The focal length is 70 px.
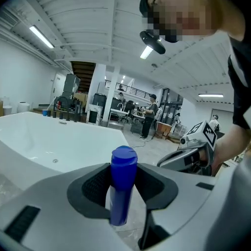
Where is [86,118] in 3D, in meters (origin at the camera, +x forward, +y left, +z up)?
(2.444, 1.373, 0.258)

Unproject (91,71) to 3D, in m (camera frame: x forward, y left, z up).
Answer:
(3.111, 1.691, 2.789)

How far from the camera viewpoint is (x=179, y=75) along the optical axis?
7.661ft

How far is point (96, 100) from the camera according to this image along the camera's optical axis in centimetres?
300.7

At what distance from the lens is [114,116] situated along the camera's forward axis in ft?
11.191

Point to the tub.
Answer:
(37, 142)

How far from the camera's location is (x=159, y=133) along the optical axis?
3518mm

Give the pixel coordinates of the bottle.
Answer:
(124,162)

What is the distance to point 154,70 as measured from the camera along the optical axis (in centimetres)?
268.3

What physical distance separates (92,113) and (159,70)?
3171 millimetres

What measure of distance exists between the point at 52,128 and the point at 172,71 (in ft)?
12.688

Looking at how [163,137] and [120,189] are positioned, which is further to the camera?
[163,137]

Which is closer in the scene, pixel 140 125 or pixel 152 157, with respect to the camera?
pixel 152 157

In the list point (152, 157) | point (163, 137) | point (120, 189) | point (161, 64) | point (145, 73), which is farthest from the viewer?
point (163, 137)

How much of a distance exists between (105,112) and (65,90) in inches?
85.45

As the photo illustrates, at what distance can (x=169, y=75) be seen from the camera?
8.726ft

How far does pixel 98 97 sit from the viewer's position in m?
2.995

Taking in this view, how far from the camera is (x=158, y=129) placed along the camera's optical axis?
3477mm

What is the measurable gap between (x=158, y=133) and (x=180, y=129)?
7.684 feet
